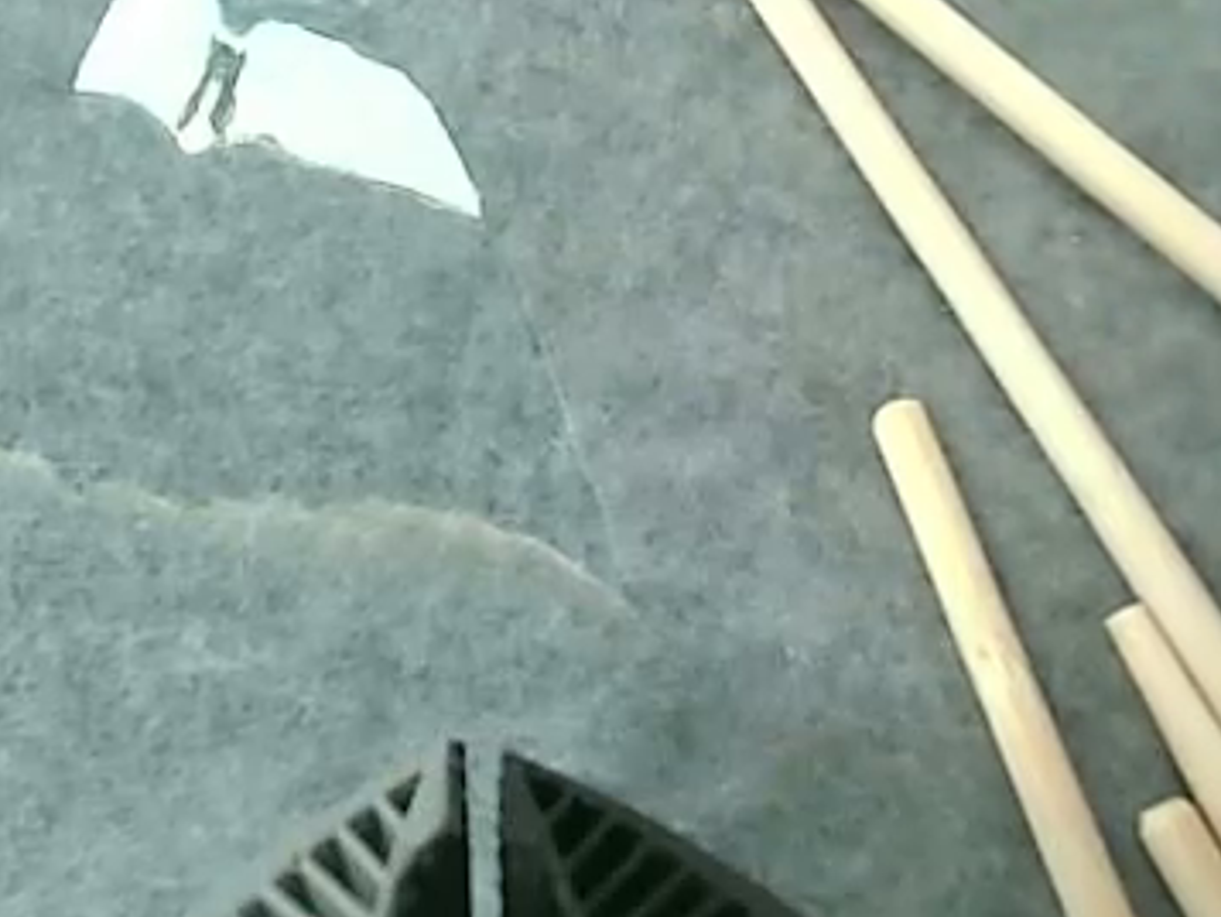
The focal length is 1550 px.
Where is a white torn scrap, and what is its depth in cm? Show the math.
Position in the image: (330, 107)
Opposite edges: (108, 8), (478, 215)
Apparent span = √((478 - 108)² + (215 - 8)²) = 424 px
True span ≈ 5.0 cm
Distance = focal length × true span / apparent span = 1550 × 5.0 / 424 = 18.3 cm
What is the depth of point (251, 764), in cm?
15.5
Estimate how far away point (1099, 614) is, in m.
0.148
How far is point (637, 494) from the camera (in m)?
0.158
